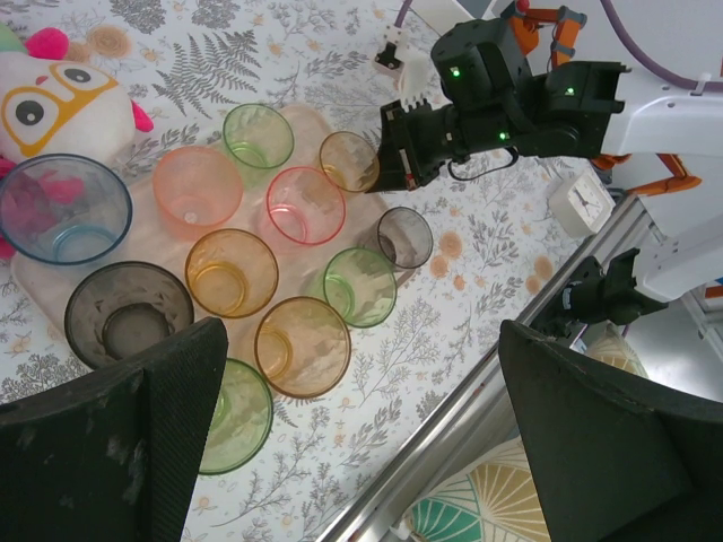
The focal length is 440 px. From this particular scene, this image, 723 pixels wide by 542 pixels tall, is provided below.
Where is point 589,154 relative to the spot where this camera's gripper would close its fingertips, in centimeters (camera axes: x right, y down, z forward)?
(21.2, -12.7, 25.5)

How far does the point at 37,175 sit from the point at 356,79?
41.4 cm

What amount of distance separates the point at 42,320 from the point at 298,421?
270 millimetres

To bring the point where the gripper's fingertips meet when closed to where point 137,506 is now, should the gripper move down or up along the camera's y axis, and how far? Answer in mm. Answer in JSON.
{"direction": "down", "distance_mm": 30}

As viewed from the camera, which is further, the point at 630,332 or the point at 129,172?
the point at 630,332

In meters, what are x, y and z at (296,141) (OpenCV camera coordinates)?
(-0.077, -0.165, 0.559)

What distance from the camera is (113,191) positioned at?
16.32 inches

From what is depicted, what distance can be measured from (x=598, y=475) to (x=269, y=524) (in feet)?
1.475

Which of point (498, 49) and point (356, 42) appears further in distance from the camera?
point (356, 42)

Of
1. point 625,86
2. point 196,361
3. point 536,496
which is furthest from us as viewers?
point 536,496

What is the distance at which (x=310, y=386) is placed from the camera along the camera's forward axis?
1.600 feet

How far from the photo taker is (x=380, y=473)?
1.689ft

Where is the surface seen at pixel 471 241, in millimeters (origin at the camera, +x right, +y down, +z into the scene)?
(168, -45, 650)

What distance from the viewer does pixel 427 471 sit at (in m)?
0.541

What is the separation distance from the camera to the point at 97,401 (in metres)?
0.079

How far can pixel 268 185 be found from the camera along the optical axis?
52.6 cm

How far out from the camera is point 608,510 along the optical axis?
3.23 inches

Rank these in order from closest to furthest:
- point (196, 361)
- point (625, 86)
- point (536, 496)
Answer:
1. point (196, 361)
2. point (625, 86)
3. point (536, 496)

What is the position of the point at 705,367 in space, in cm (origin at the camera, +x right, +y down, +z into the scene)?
(65.9, 18.1, 82.8)

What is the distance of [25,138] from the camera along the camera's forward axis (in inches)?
14.65

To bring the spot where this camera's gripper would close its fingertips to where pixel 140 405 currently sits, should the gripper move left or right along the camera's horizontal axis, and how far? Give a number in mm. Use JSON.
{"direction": "left", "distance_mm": 47}

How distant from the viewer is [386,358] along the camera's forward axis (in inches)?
21.66

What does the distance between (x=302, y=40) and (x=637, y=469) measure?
64.3cm

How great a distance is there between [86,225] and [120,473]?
1.346 feet

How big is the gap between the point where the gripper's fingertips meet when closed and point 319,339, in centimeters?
36.1

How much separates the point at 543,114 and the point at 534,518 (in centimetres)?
39.0

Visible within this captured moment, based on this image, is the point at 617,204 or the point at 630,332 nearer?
the point at 630,332
